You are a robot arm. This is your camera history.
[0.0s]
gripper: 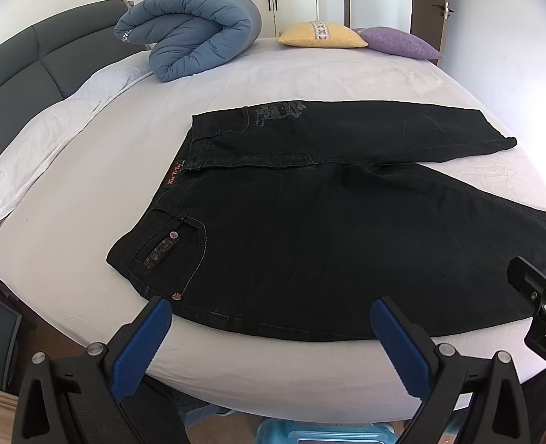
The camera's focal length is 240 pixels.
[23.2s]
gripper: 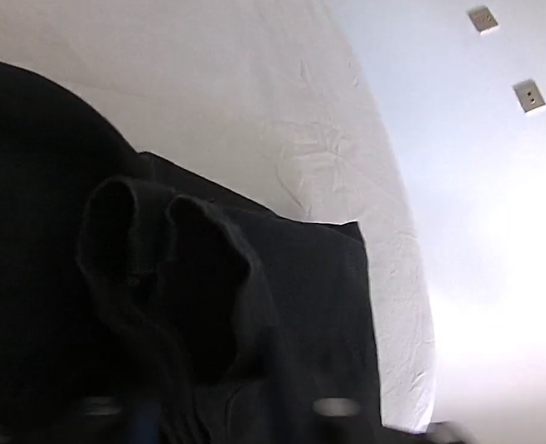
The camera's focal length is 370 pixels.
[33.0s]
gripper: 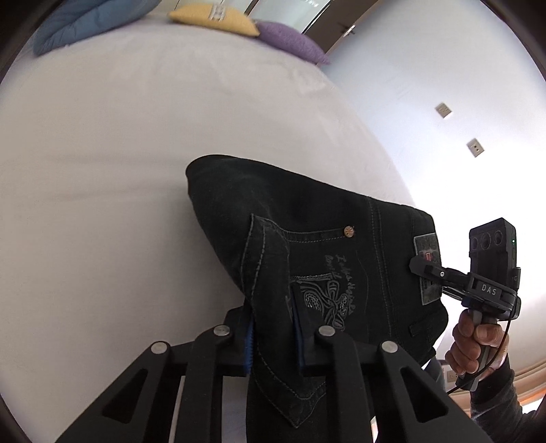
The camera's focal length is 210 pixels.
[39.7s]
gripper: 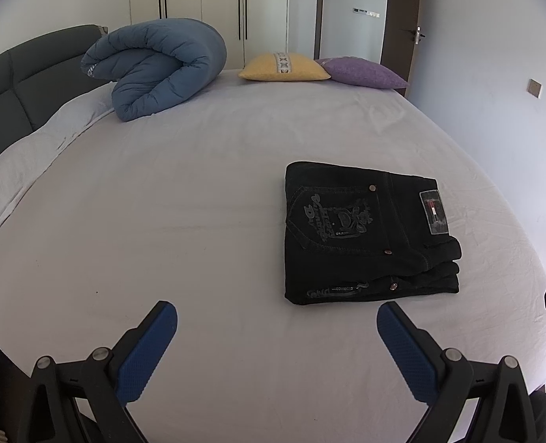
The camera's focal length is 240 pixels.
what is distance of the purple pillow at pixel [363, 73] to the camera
1000mm
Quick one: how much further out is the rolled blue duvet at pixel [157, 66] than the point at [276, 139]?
188mm
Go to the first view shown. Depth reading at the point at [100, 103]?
751mm
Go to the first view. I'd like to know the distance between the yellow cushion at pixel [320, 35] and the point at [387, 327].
1192mm
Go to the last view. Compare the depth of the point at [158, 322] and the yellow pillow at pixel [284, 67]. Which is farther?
the yellow pillow at pixel [284, 67]
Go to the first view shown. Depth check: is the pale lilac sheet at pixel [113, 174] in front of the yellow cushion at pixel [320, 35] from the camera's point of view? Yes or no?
yes
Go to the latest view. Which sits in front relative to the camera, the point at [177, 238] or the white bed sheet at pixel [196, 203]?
the point at [177, 238]
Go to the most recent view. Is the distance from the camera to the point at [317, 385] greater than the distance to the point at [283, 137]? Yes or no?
no
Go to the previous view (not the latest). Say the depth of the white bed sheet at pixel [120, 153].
169mm
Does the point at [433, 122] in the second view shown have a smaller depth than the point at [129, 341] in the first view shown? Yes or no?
no
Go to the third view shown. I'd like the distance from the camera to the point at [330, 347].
67mm
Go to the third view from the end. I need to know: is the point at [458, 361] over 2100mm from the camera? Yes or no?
no
